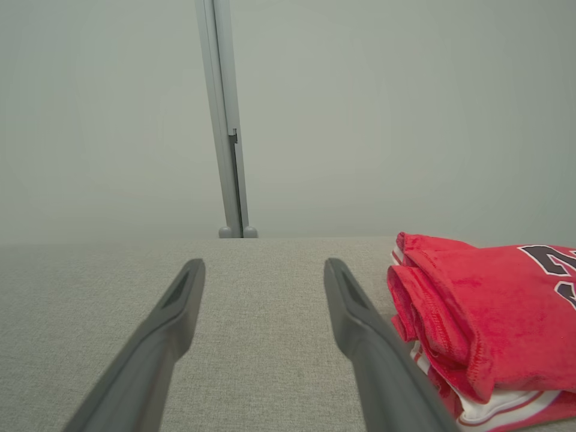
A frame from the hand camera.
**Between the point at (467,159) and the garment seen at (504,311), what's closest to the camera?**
garment seen at (504,311)

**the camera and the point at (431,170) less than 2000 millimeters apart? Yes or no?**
yes

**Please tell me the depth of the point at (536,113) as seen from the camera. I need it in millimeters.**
706

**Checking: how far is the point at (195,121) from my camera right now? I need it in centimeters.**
73.3

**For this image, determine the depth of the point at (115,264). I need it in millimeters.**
419

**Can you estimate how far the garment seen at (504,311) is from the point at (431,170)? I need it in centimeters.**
57.1

